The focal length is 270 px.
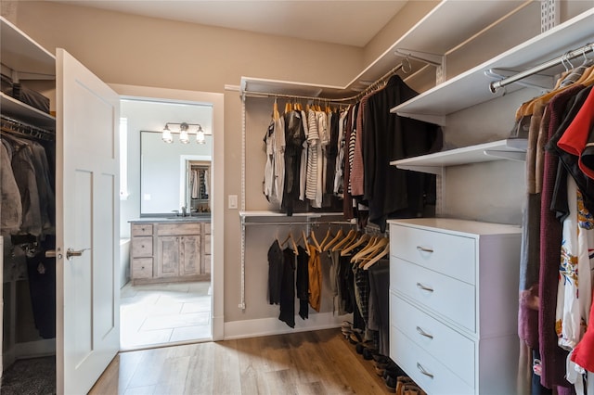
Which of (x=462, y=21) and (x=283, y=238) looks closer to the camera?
(x=462, y=21)

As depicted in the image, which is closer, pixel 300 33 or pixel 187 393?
pixel 187 393

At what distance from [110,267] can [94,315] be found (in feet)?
1.21

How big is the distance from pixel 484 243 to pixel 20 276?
2711 millimetres

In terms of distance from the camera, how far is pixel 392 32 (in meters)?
2.21

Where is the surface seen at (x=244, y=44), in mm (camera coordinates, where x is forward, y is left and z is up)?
(2395, 459, 1345)

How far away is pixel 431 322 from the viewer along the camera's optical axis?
1.26 metres

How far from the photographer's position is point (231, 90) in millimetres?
2354

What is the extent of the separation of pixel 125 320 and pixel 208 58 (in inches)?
103

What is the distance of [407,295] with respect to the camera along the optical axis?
56.3 inches

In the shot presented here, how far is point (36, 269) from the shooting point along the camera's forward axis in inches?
74.7

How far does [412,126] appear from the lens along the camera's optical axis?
5.50 feet

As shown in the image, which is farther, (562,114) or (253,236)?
(253,236)

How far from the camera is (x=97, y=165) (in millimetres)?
1826

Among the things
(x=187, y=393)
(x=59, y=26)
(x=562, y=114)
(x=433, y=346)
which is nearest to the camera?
(x=562, y=114)

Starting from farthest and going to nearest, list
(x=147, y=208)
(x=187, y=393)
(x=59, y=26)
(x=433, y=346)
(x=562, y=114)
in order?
(x=147, y=208)
(x=59, y=26)
(x=187, y=393)
(x=433, y=346)
(x=562, y=114)

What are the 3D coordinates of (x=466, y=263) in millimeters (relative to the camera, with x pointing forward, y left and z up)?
(1063, -659, -258)

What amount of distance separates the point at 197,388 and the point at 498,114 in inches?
92.5

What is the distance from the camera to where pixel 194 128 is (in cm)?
433

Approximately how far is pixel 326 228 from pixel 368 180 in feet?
3.57

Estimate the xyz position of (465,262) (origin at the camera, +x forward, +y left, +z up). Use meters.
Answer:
(1.07, -0.66, -0.26)

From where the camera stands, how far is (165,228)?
154 inches

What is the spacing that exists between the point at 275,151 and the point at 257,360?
1.59 m
